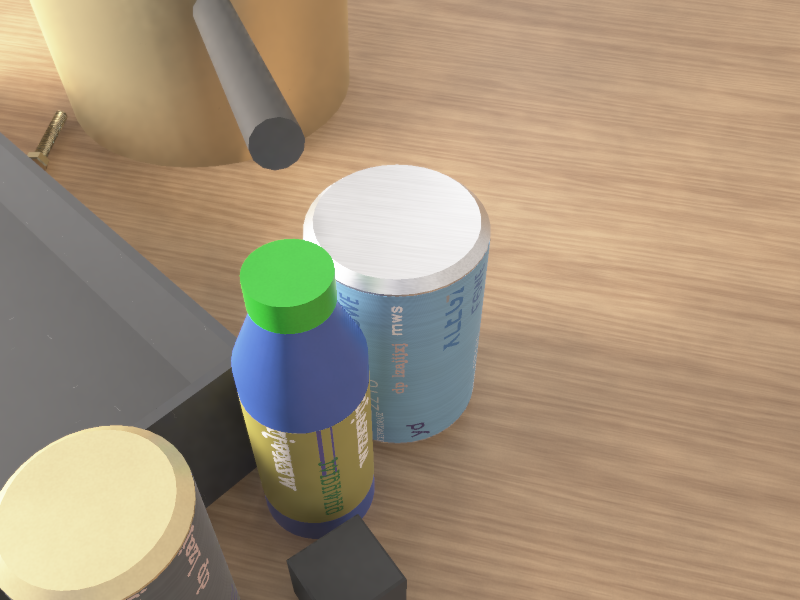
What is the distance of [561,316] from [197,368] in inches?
7.43

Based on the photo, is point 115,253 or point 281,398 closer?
point 281,398

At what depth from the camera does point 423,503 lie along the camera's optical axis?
13.87 inches

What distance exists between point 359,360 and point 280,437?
40mm

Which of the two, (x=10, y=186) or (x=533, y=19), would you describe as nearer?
(x=10, y=186)

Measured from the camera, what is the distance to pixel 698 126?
536 mm

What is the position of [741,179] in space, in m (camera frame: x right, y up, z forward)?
(0.213, 0.075, 0.499)

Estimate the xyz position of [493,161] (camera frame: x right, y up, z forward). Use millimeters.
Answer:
(60, 88, 511)

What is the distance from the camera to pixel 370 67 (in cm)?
58.3

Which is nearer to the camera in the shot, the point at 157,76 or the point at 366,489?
the point at 366,489

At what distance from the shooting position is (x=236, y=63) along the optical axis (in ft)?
1.128

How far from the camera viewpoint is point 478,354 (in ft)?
1.337

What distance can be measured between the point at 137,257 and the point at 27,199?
4.72 inches

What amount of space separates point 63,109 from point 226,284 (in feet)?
0.697

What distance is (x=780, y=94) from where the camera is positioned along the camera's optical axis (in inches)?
22.06

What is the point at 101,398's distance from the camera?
386 mm

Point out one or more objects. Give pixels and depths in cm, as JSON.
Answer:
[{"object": "bottle", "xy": [304, 389], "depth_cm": 26.6}, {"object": "bolt", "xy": [48, 140], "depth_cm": 51.2}]

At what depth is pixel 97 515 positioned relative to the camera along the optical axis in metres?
0.204
